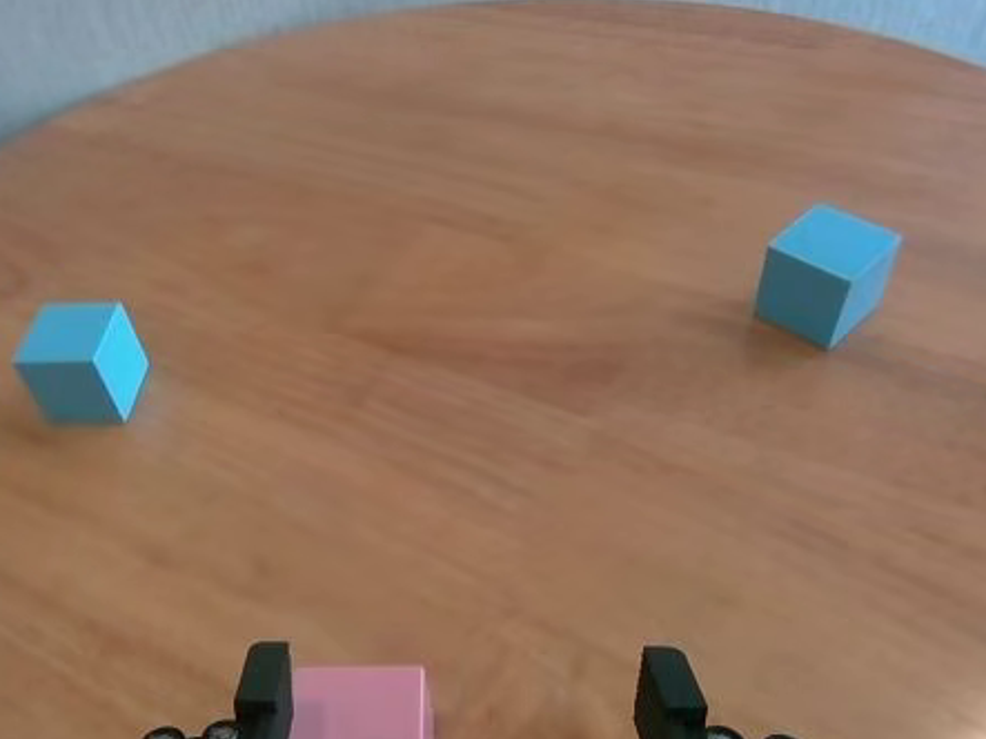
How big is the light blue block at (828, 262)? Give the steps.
Actual size ≈ 4.2 cm
Edge pixels: (799, 334), (848, 215)
Apparent size = sqrt((848 - 799)^2 + (334 - 215)^2) = 129 px
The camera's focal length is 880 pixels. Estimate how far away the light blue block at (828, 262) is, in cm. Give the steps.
Depth = focal length * actual size / apparent size = 880 * 4.2 / 129 = 28.7 cm
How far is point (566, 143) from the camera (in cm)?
39.6
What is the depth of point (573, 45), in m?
0.457
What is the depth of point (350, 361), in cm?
31.5
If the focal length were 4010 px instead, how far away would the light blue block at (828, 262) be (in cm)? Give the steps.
Depth = focal length * actual size / apparent size = 4010 * 4.2 / 129 = 130.6 cm
